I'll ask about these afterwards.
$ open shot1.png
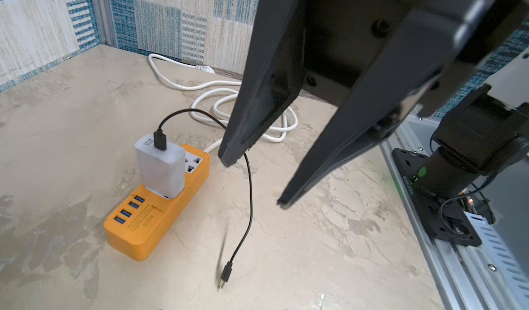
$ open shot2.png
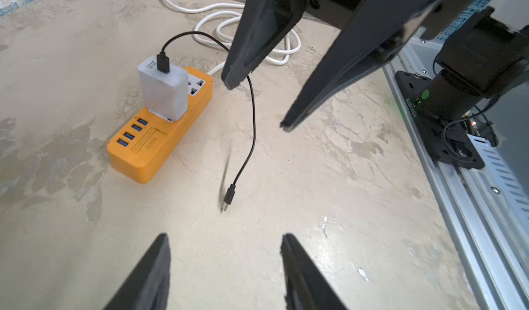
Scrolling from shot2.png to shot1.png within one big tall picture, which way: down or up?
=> Up.
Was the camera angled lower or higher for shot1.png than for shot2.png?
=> Higher.
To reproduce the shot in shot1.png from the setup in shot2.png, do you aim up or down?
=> Up.
